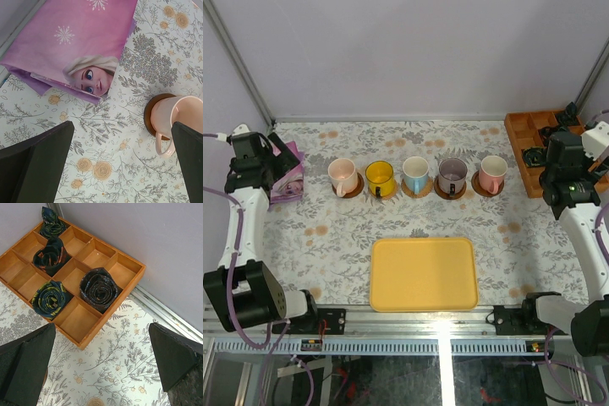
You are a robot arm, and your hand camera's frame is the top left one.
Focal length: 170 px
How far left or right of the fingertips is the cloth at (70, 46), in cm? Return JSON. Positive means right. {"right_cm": -9.7}
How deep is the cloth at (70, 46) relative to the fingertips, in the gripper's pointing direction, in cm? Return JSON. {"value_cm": 19.0}
